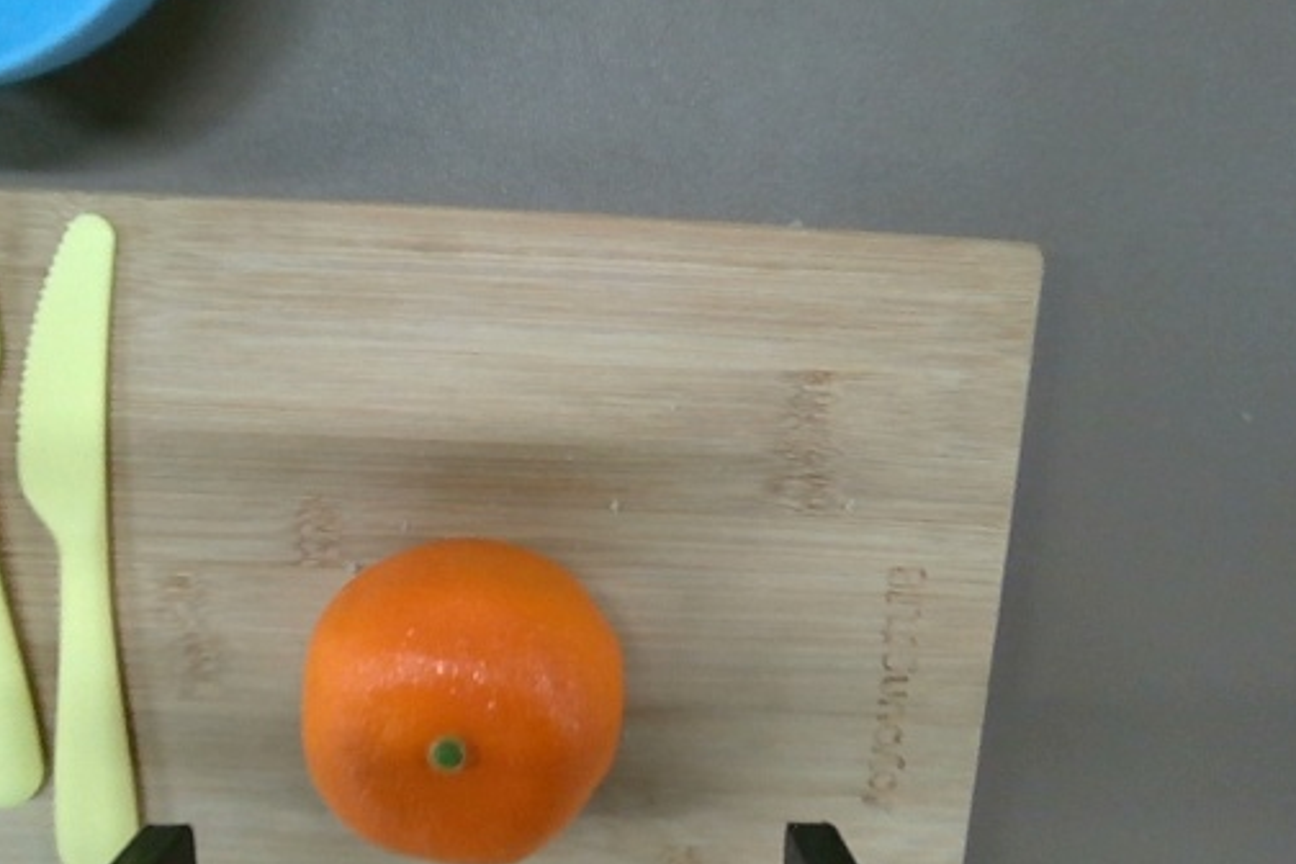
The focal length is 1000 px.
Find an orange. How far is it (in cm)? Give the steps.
Position in the image: (461, 703)
Endpoints: (302, 702), (623, 702)
Apparent size = 623 - 302 = 321 px
Physical size ~ 7.1 cm
Depth = focal length * physical size / apparent size = 1000 * 7.1 / 321 = 22.1 cm
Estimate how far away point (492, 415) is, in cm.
25.0
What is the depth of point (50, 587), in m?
0.253
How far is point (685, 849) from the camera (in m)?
0.272
